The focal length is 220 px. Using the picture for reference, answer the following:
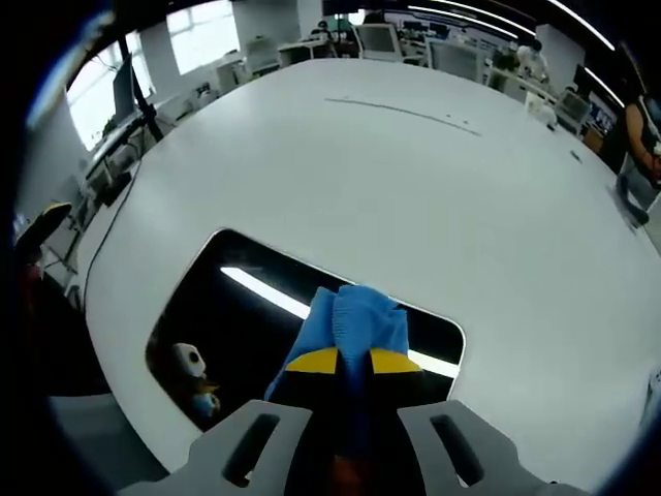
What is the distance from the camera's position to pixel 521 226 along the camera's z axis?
17.7cm

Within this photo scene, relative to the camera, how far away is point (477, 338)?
0.13 metres

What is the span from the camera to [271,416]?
2.00 inches

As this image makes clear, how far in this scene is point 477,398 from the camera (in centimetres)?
10.4

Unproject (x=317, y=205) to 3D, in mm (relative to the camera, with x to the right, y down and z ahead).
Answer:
(-24, -44, 198)

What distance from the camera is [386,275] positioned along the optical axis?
6.25 inches

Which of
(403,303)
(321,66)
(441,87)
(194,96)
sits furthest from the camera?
(194,96)

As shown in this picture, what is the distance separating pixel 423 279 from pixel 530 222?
16.3 cm

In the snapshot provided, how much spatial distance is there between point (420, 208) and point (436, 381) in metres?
0.15

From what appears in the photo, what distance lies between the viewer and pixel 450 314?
0.14 metres

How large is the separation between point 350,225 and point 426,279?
76 mm

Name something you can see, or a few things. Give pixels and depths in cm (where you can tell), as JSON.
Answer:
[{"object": "blue cleaning cloth", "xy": [356, 322], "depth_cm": 11.1}, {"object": "dark rectangular mirror", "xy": [258, 320]}, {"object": "big white table", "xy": [413, 186], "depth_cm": 20.7}]

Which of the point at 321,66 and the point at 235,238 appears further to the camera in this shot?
the point at 321,66

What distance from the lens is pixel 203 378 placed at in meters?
0.12

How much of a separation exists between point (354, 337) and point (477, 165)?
0.26 metres

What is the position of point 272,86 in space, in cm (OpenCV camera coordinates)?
(-21.1, -49.0, 47.7)

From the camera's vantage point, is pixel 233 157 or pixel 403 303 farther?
pixel 233 157

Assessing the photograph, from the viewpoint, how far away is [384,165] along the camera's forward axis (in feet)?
0.74
